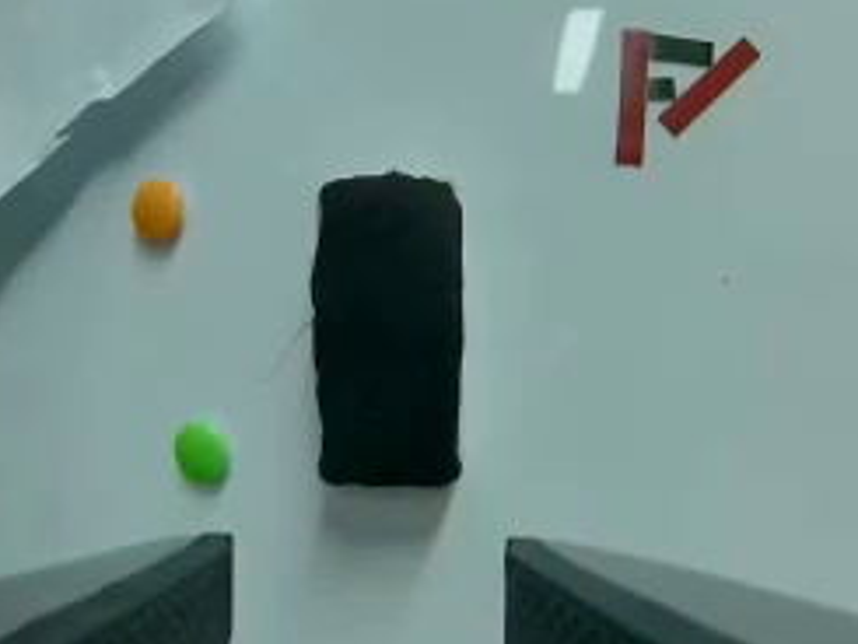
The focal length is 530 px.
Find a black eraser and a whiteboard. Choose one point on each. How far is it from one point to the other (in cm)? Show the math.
Black eraser: pixel (390, 239), depth ≈ 18.6 cm
Whiteboard: pixel (716, 351), depth ≈ 18.0 cm
Gap across the image ≈ 13.2 cm
Depth gap = 18.6 − 18.0 = 0.6 cm
Distance = √(gap across the image² + depth gap²) = √(13.2² + 0.6²) = 13.2 cm
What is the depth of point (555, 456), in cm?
19.6
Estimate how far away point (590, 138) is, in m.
0.196
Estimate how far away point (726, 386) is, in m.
0.178
